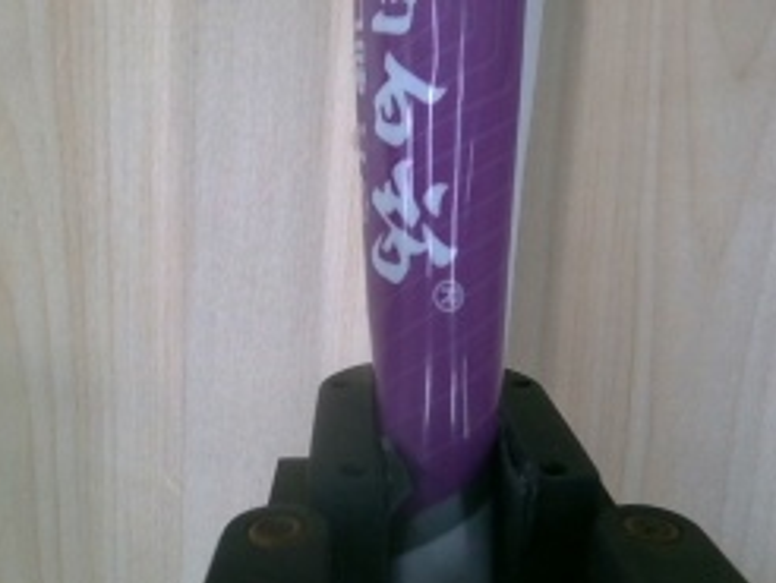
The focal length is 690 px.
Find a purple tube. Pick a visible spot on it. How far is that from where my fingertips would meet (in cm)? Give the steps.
Where the fingertips would meet: at (418, 424), depth ≈ 11.4 cm
Purple tube: at (440, 45), depth ≈ 7.0 cm
Forward = object depth − fingertip depth = 7.0 − 11.4 = -4.4 cm
Right of the fingertips ≈ -0.1 cm
Down from the fingertips ≈ -4.2 cm
Distance = √(forward² + right² + down²) = √((-4.4)² + (-0.1)² + (-4.2)²) = 6.1 cm
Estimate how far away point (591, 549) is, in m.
0.074
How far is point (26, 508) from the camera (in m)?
0.171
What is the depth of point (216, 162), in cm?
15.8
